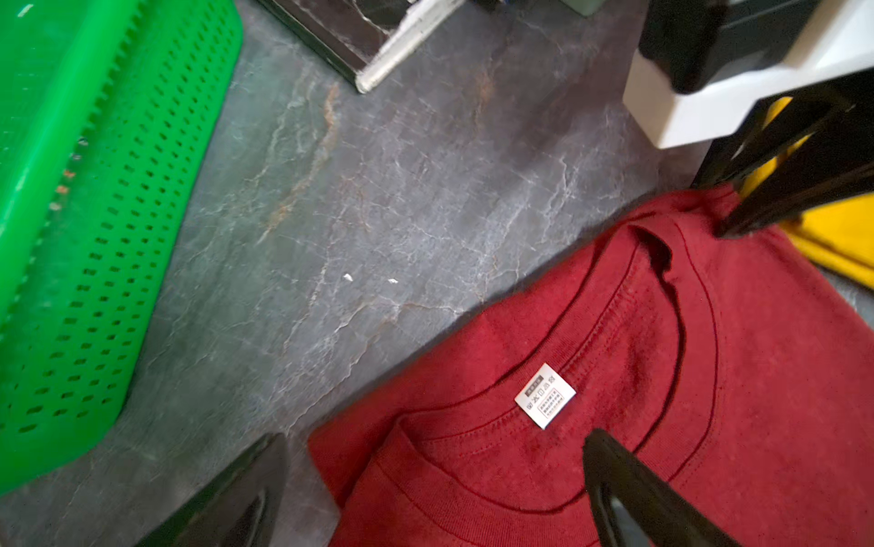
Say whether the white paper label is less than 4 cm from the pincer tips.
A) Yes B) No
B) No
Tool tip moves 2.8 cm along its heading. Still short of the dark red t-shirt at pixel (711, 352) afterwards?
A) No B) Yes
B) Yes
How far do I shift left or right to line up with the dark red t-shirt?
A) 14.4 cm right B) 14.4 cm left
A) 14.4 cm right
